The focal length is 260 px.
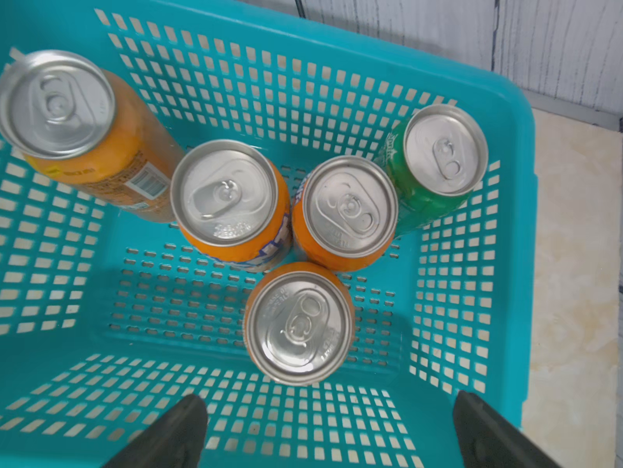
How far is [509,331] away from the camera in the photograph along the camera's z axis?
6.03 inches

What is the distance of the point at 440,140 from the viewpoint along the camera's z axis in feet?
0.520

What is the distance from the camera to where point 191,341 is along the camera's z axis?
0.239m

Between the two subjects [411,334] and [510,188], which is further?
[411,334]

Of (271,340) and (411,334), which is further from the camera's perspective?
(411,334)

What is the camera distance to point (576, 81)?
0.918ft

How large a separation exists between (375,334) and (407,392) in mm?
54

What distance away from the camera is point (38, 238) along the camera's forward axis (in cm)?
19.4

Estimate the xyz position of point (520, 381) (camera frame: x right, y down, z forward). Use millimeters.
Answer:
(130, 85, 148)

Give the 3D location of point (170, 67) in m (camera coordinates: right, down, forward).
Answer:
(-0.103, -0.114, 0.209)

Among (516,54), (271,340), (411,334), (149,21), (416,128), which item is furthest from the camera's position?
(516,54)

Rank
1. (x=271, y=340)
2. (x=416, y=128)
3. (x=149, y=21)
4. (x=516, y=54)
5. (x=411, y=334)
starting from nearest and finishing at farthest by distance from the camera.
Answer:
(x=271, y=340) → (x=416, y=128) → (x=149, y=21) → (x=411, y=334) → (x=516, y=54)

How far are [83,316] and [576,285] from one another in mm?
492

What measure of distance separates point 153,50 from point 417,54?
18.6 cm

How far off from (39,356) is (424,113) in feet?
0.995

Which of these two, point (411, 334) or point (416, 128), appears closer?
point (416, 128)

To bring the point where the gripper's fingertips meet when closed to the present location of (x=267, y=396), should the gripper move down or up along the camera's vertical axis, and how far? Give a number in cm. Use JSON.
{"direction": "down", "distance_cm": 5.9}

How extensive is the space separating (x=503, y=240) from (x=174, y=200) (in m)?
0.205

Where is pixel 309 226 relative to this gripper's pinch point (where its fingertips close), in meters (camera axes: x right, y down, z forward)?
(-0.009, -0.059, 0.052)

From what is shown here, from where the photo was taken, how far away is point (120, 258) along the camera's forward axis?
246mm

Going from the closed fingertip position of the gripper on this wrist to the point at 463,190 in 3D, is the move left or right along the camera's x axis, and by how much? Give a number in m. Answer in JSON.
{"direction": "right", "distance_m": 0.084}

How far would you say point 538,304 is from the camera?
0.266m

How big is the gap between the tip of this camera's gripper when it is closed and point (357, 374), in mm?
166

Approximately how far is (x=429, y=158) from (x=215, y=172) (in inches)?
4.90

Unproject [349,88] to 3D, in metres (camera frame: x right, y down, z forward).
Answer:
(0.029, -0.102, 0.204)

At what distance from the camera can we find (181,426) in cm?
7.9

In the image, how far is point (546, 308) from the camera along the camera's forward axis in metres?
0.266
